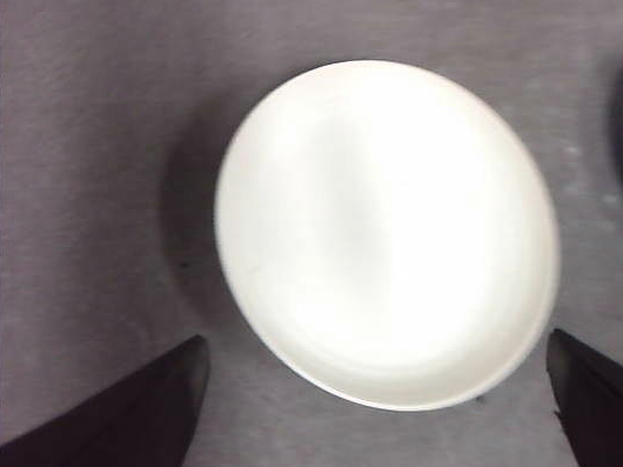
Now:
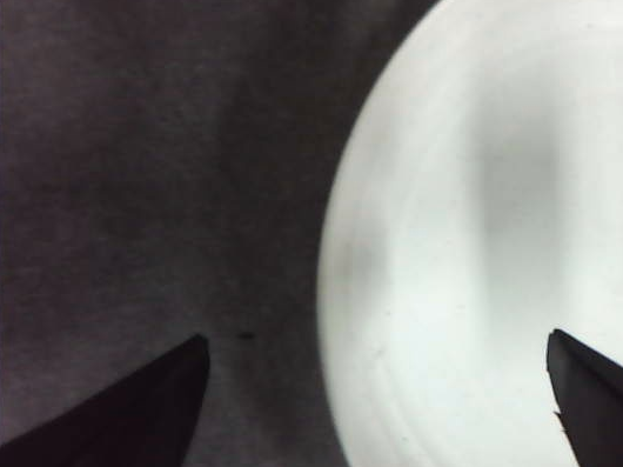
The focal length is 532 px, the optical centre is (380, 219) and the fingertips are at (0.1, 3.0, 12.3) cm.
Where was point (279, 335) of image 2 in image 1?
[201, 264]
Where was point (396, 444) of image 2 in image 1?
[270, 313]
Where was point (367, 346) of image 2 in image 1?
[248, 261]
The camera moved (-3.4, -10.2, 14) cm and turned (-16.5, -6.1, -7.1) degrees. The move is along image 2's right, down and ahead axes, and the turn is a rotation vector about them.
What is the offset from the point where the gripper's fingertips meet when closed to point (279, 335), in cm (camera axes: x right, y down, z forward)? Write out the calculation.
Match in image 1: (201, 264)
Lens distortion: small
With the camera's turn undone = (201, 264) rotated by (16.5, 6.1, 7.1) degrees = (264, 91)
Disparity in y = 91 - 335 = -244 px
Pixels from centre = 91 - 219 = -128 px
Depth = (focal length * move down - pixels from centre * move ahead) / disparity = (532 * (-10.2) - (-128) * 14) / (-244) = (-5426.4 - (-1792)) / (-244) = -3634.4 / (-244) = 14.9 cm
Right of the camera = (x - centre x) * depth / focal length = (279 - 380) * 14.9 / 532 = -2.8 cm
Down from the camera = (y - centre y) * depth / focal length = (335 - 219) * 14.9 / 532 = 3.2 cm
From the fingertips = (right, down, depth) - fingertips = (-2.8, 3.2, 14.9) - (0.1, 3.0, 12.3) = (-2.9, 0.2, 2.6) cm
If I closed now, would that point be between the fingertips? no
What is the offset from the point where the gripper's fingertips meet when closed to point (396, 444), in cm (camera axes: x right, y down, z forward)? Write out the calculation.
Match in image 1: (270, 313)
Lens distortion: small
With the camera's turn undone = (270, 313) rotated by (16.5, 6.1, 7.1) degrees = (328, 148)
Disparity in y = 148 - 444 = -296 px
Pixels from centre = 148 - 219 = -71 px
Depth = (focal length * move down - pixels from centre * move ahead) / disparity = (532 * (-10.2) - (-71) * 14) / (-296) = (-5426.4 - (-994)) / (-296) = -4432.4 / (-296) = 15.0 cm
Right of the camera = (x - centre x) * depth / focal length = (396 - 380) * 15.0 / 532 = 0.5 cm
Down from the camera = (y - centre y) * depth / focal length = (444 - 219) * 15.0 / 532 = 6.3 cm
From the fingertips = (right, down, depth) - fingertips = (0.5, 6.3, 15.0) - (0.1, 3.0, 12.3) = (0.4, 3.3, 2.7) cm
If I closed now, would that point be between the fingertips? no
